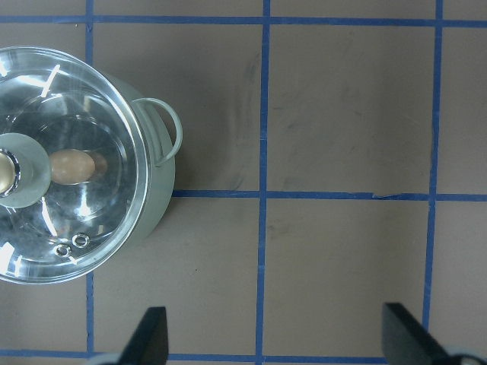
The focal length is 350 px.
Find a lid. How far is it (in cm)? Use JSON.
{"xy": [74, 171], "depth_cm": 41.6}
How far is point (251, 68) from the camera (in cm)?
48.1
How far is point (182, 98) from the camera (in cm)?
48.5
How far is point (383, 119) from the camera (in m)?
0.484
